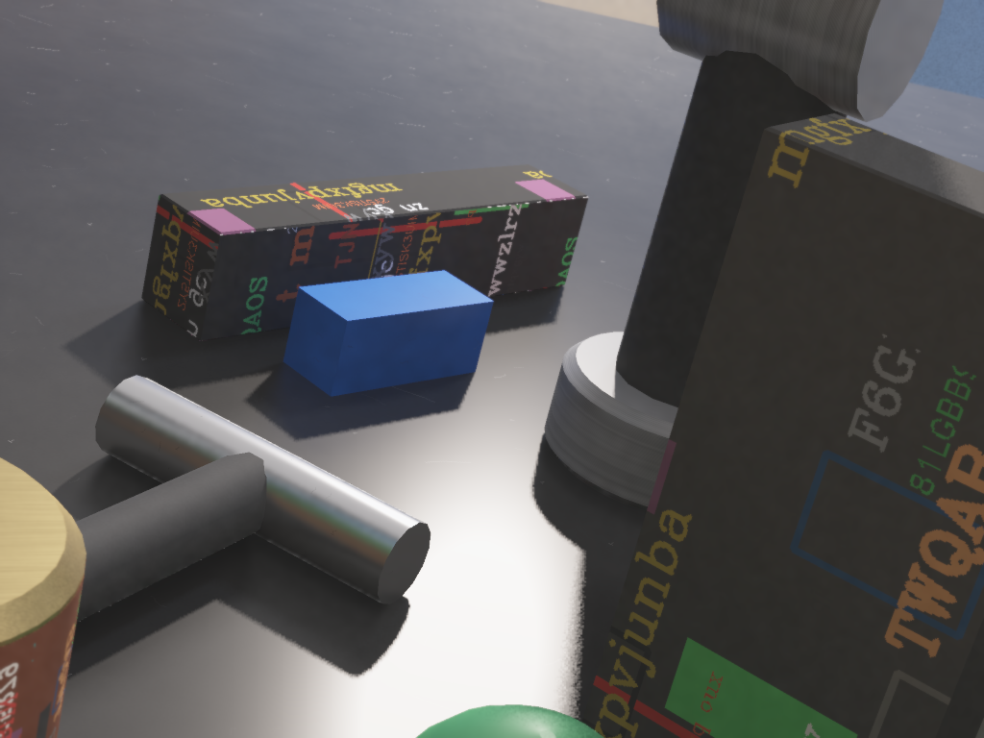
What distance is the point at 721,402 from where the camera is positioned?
17.26 inches

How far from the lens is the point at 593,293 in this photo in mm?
817

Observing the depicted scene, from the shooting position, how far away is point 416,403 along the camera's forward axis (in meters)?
0.67

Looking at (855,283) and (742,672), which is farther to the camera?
(742,672)

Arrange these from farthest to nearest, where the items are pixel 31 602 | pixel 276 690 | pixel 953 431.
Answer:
pixel 276 690 → pixel 953 431 → pixel 31 602

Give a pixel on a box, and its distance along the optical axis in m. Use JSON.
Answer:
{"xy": [351, 235], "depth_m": 0.704}

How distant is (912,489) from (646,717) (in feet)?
0.33

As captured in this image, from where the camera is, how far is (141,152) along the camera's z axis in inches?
33.32

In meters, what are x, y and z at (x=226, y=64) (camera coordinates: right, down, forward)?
(-0.148, -0.169, 1.010)

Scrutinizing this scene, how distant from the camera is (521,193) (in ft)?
2.56

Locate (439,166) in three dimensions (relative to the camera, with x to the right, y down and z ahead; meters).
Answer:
(-0.027, -0.104, 0.933)

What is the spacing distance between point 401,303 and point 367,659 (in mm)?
194

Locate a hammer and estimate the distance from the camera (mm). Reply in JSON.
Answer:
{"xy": [231, 504], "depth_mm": 527}

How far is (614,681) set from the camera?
0.47 metres

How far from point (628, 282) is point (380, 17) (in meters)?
0.42

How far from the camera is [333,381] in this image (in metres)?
0.65

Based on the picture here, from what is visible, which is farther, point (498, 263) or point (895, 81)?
point (498, 263)

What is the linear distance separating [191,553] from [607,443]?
0.17 metres

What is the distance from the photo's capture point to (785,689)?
44.4 centimetres
